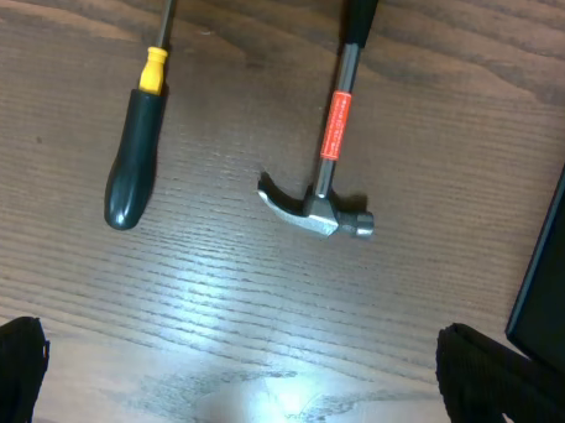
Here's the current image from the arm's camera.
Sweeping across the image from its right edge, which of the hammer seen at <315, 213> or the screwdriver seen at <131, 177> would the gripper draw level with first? the hammer
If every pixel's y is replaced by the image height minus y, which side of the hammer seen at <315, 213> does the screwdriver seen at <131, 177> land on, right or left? left
